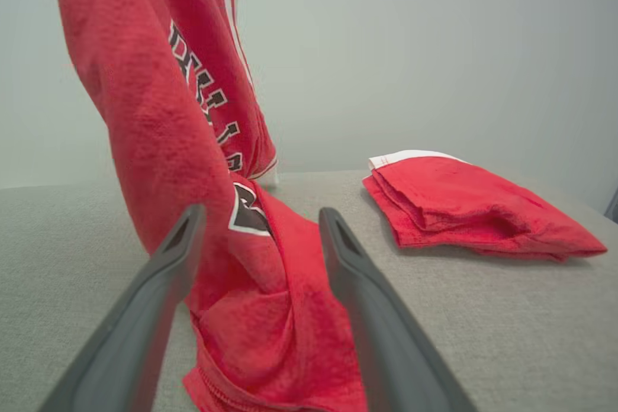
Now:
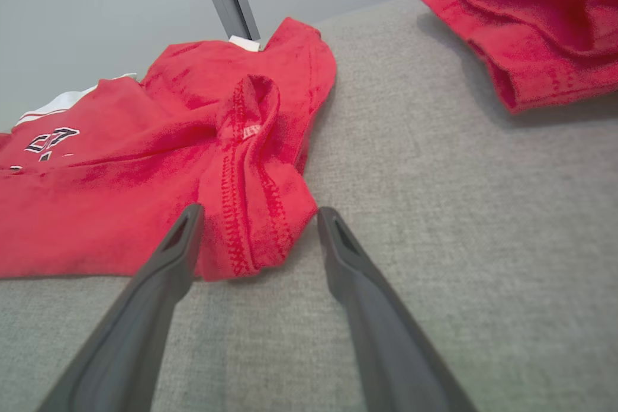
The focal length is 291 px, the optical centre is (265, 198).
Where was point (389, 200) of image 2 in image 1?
hidden
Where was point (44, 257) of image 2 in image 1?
hidden
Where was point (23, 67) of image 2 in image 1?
[37, 138]
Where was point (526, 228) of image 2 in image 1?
[402, 295]
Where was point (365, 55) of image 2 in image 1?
[333, 205]
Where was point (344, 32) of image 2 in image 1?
[320, 187]
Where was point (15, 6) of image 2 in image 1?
[56, 93]
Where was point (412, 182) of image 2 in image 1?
hidden
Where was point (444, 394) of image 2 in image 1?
on the gripper
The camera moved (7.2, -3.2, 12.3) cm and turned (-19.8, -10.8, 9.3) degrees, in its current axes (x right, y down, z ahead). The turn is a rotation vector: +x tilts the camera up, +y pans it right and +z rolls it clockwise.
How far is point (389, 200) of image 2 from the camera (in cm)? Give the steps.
Match in image 1: hidden, so can't triangulate
Depth by eye ≈ 11.3 cm
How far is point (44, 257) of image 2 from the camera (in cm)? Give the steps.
Match in image 1: hidden, so can't triangulate
Depth by eye ≈ 15.0 cm
